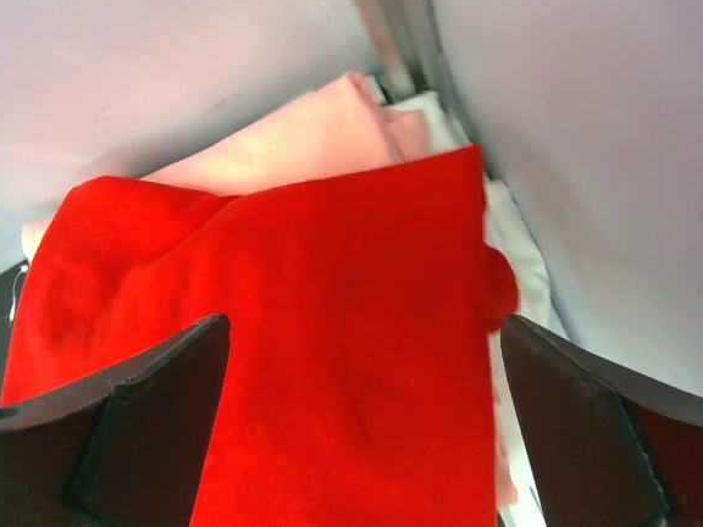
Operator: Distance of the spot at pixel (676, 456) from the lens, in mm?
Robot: 64 millimeters
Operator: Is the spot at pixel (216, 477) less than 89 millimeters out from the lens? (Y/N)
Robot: N
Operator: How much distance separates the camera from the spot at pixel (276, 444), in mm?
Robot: 183 millimeters
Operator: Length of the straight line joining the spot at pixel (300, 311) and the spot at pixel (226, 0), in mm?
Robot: 135 millimeters
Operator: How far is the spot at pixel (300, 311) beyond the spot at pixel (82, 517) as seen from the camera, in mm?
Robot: 119 millimeters
